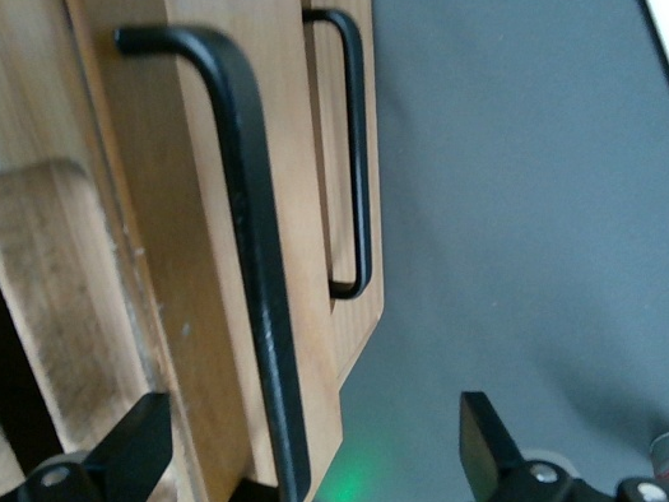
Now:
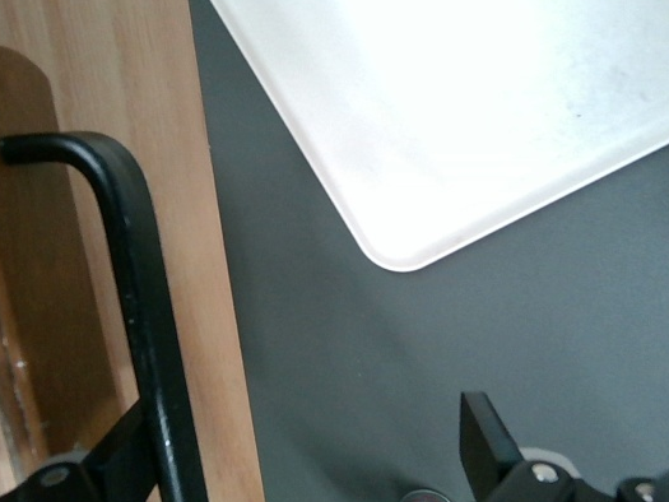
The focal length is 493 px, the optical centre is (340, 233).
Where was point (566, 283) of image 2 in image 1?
out of view
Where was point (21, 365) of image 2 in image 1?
moved
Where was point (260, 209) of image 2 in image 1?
[567, 112]
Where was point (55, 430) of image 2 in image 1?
moved
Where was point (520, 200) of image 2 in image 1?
out of view
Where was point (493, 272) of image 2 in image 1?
out of view
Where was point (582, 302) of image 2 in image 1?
out of view
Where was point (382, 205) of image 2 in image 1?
out of view
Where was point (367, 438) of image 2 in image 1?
[634, 374]
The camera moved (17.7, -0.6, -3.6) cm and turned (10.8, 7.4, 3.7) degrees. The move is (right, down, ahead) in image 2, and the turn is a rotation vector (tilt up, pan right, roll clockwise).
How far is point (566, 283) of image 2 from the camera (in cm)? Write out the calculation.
Match in image 1: out of view, so can't triangulate
Depth ≈ 36.3 cm
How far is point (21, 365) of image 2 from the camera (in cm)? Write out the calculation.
Match in image 1: it moved, so can't triangulate
Depth ≈ 12.2 cm
